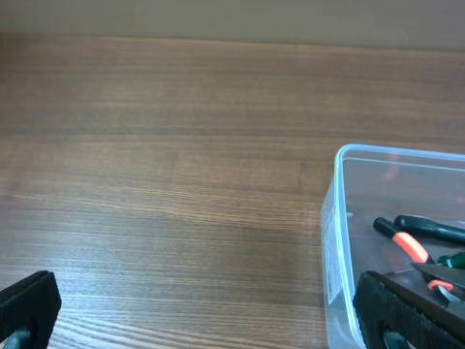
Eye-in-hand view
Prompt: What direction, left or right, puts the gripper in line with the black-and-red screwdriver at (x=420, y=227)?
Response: right

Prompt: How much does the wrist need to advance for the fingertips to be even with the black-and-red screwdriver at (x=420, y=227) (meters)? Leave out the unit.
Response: 0.209

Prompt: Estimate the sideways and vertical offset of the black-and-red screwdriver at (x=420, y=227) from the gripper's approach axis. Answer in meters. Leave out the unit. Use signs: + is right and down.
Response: (0.229, 0.127)

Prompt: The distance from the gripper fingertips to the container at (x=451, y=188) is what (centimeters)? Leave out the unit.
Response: 35.8

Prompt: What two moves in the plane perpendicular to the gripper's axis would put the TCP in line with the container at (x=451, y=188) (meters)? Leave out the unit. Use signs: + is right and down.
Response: (0.263, 0.089)

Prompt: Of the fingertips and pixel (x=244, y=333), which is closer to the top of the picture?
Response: the fingertips

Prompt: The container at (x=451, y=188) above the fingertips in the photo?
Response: yes

